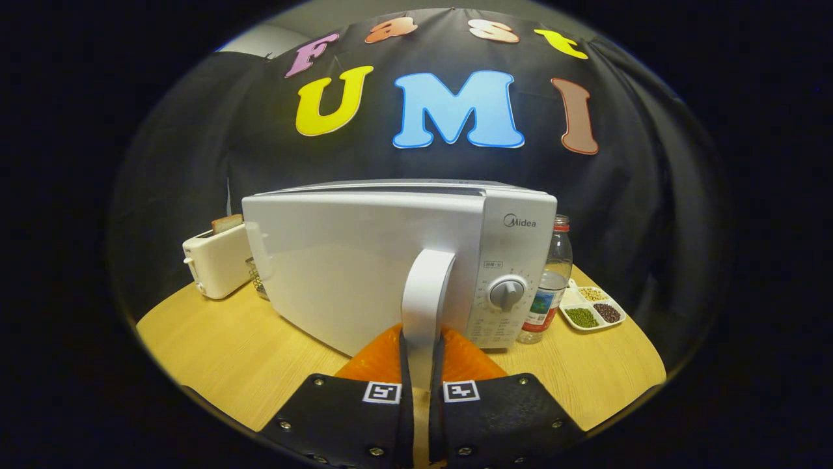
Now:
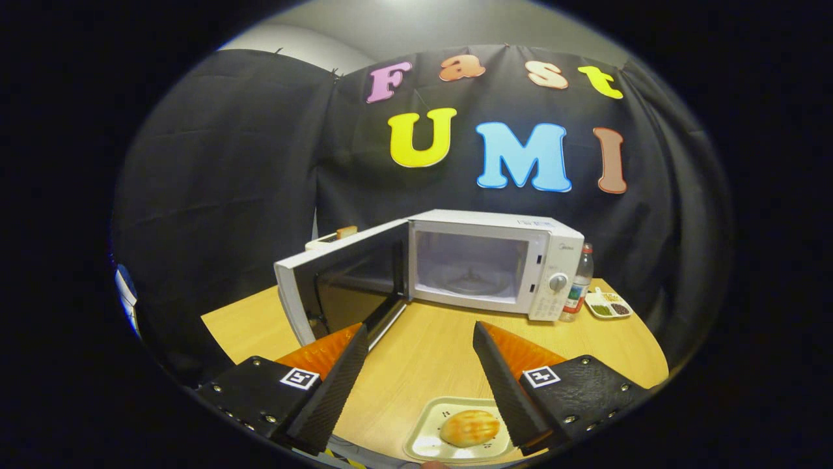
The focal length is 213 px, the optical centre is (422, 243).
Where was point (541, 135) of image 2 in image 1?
[480, 82]
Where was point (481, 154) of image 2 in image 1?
[400, 109]
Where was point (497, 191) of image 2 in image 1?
[420, 151]
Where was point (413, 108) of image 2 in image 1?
[328, 73]
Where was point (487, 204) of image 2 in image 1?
[406, 170]
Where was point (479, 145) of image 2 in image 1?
[397, 100]
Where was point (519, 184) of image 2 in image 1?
[449, 139]
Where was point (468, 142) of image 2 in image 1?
[385, 99]
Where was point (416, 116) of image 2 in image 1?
[328, 80]
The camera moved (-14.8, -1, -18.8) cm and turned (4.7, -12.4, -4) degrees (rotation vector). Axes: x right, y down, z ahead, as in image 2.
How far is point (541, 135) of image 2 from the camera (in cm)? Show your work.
Same point in image 1: (480, 82)
Lens distortion: too large to triangulate
Depth ≈ 57.7 cm
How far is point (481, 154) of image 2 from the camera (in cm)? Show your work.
Same point in image 1: (400, 109)
Lens distortion: too large to triangulate
Depth ≈ 70.9 cm
